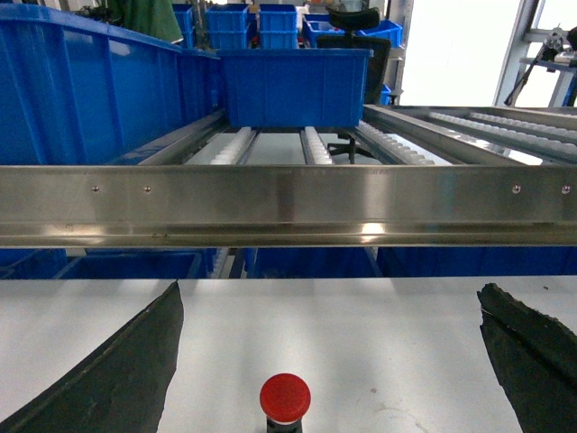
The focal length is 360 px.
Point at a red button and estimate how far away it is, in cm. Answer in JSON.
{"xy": [286, 397], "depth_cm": 26.9}
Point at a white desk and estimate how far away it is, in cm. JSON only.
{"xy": [361, 326], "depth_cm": 42.3}
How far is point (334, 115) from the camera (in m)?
0.869
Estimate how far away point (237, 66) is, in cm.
81.0
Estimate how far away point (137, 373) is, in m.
0.077
